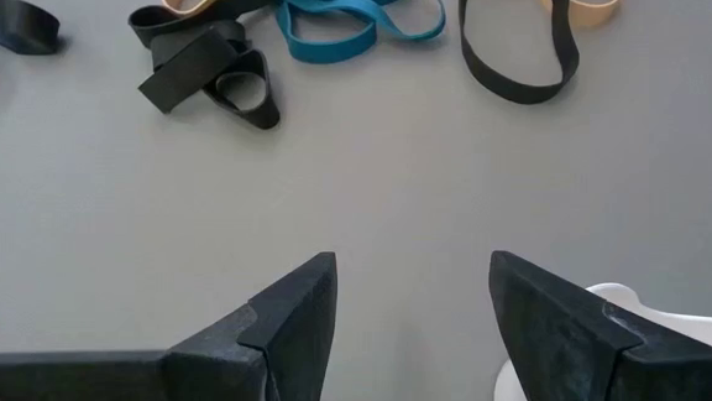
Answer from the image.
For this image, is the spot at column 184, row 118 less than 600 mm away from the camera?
yes

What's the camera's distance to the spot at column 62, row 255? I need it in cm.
20.2 cm from the camera.

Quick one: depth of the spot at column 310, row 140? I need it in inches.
That's 8.6 in.

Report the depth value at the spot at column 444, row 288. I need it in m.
Depth: 0.180 m.

